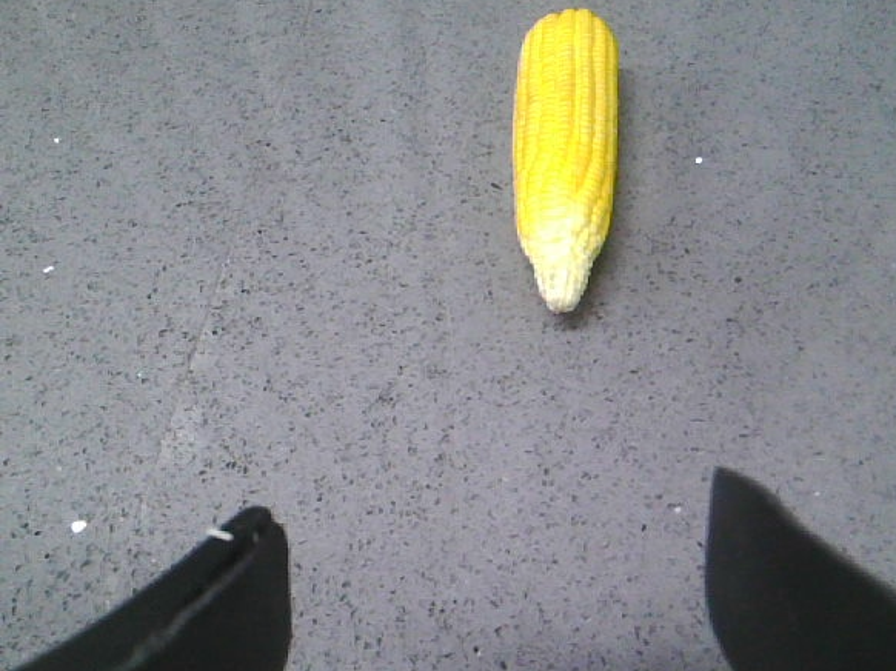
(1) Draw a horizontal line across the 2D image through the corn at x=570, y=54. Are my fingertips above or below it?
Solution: Below.
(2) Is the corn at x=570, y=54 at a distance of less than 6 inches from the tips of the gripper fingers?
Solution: No.
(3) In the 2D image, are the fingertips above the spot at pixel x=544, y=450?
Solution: No.
